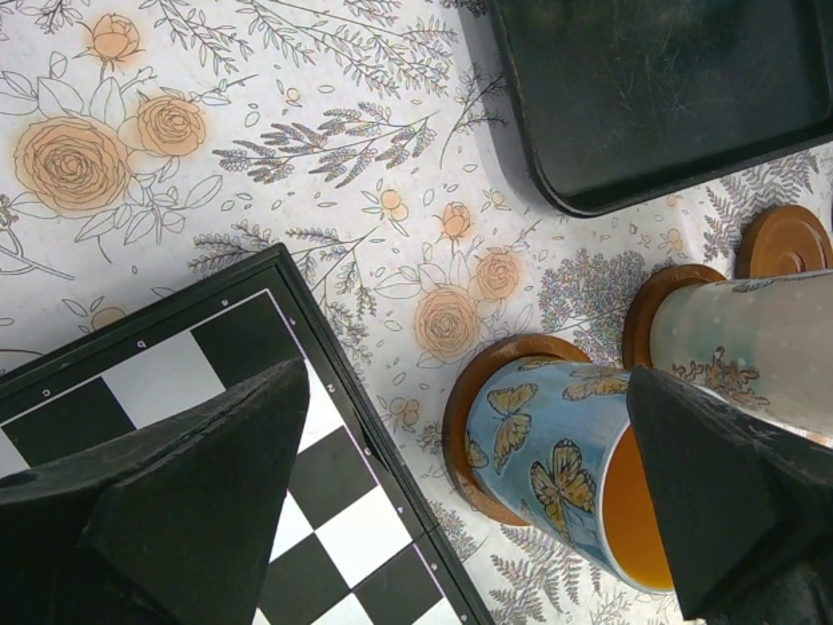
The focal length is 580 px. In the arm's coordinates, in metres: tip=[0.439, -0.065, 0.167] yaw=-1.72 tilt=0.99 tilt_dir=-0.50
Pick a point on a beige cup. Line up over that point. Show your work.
Beige cup: at (826, 347)
Spot straight below the gripper: (341, 359)
Offset right in the picture ≈ 0.196 m
Offset up in the picture ≈ 0.006 m
Picture right, in the arm's axes = (cos(yaw), sin(yaw)) = (cos(-1.72), sin(-1.72)) = (-0.149, -0.989)
Picture up, in the arm's axes = (-sin(yaw), cos(yaw)) = (0.989, -0.149)
Move = offset right × picture right + offset up × picture up = 0.196 × (-0.149, -0.989) + 0.006 × (0.989, -0.149) = (-0.023, -0.195) m
Goal = tip + move = (0.439, -0.065) + (-0.023, -0.195) = (0.416, -0.260) m
Length of the move = √((-0.023)² + (-0.195)²) = 0.196 m
Lined up before the move (within 0.02 m)? 0.196 ≥ 0.02, so no
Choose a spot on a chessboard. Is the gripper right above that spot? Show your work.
Chessboard: at (363, 568)
Spot straight below the gripper: (341, 359)
Offset right in the picture ≈ 0.013 m
Offset up in the picture ≈ -0.100 m
Picture right, in the arm's axes = (cos(yaw), sin(yaw)) = (cos(-1.72), sin(-1.72)) = (-0.149, -0.989)
Picture up, in the arm's axes = (-sin(yaw), cos(yaw)) = (0.989, -0.149)
Move = offset right × picture right + offset up × picture up = 0.013 × (-0.149, -0.989) + (-0.100) × (0.989, -0.149) = (-0.101, 0.002) m
Goal = tip + move = (0.439, -0.065) + (-0.101, 0.002) = (0.338, -0.063) m
Length of the move = √((-0.101)² + 0.002²) = 0.101 m
Lined up (within 0.02 m)? 0.101 ≥ 0.02, so no
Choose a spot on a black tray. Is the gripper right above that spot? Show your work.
Black tray: at (685, 80)
Spot straight below the gripper: (341, 359)
Offset right in the picture ≈ 0.239 m
Offset up in the picture ≈ 0.186 m
Picture right, in the arm's axes = (cos(yaw), sin(yaw)) = (cos(-1.72), sin(-1.72)) = (-0.149, -0.989)
Picture up, in the arm's axes = (-sin(yaw), cos(yaw)) = (0.989, -0.149)
Move = offset right × picture right + offset up × picture up = 0.239 × (-0.149, -0.989) + 0.186 × (0.989, -0.149) = (0.148, -0.264) m
Goal = tip + move = (0.439, -0.065) + (0.148, -0.264) = (0.587, -0.329) m
Length of the move = √(0.148² + (-0.264)²) = 0.303 m
Lined up (within 0.02 m)? 0.303 ≥ 0.02, so no
